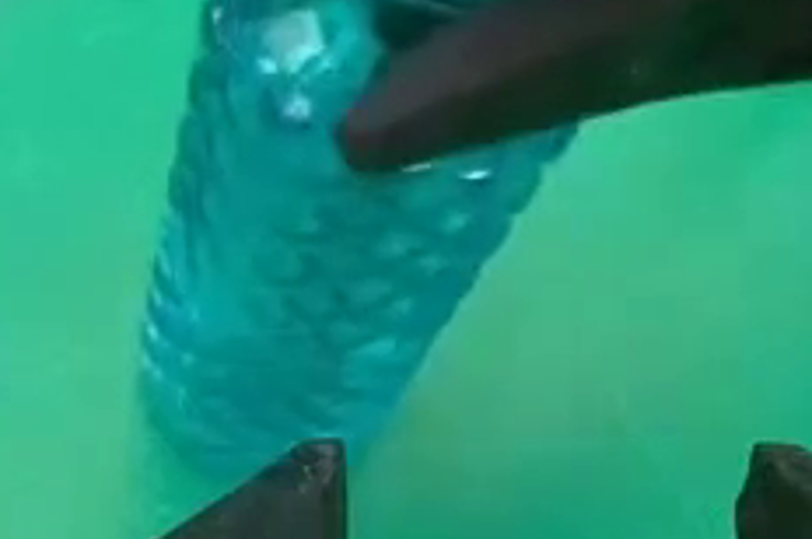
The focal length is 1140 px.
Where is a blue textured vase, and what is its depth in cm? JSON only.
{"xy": [316, 211], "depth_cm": 15.6}
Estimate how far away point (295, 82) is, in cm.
14.1
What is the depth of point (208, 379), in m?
0.200
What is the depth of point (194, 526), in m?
0.082
